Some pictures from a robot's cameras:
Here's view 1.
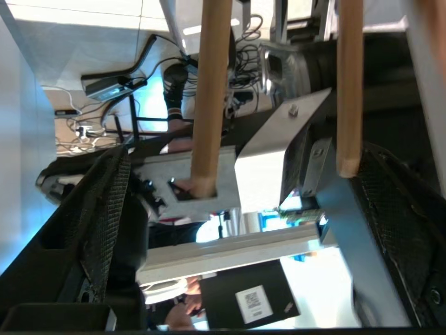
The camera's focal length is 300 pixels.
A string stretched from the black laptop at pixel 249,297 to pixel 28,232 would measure 70.5 cm.
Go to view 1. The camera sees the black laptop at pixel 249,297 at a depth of 99.8 cm.
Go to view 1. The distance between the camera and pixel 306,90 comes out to 36.3 cm.
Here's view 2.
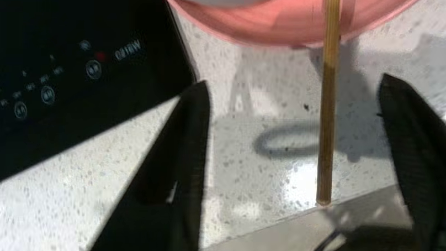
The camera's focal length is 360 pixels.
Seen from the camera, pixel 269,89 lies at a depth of 21.5 cm.
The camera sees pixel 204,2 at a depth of 18.9 cm.
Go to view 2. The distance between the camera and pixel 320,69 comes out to 20.0 cm.
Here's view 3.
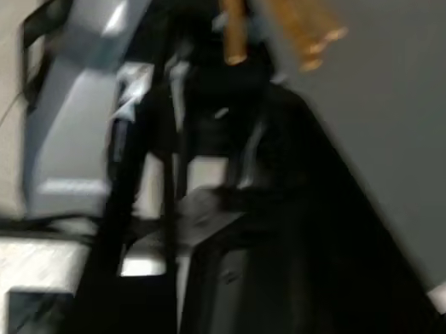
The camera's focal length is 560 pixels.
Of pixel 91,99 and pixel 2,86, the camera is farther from pixel 2,86.
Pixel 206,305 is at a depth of 44.7 cm.
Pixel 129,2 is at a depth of 65.0 cm.
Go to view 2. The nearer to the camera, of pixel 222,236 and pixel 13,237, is pixel 222,236.
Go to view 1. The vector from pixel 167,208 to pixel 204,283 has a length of 71.3 cm.
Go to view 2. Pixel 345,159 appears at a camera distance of 19.8 cm.
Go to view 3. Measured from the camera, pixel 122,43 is 68.5 cm away.
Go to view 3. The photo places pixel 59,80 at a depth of 74.9 cm.
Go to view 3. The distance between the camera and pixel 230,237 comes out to 43.7 cm.
